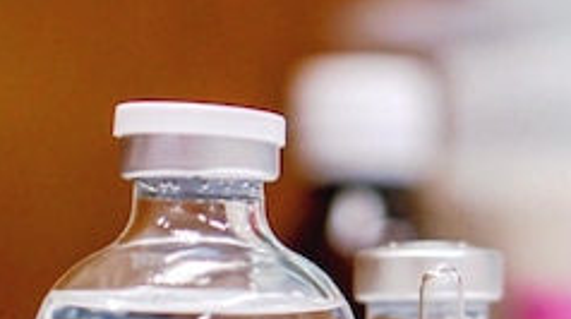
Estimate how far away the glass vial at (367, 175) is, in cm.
67.2
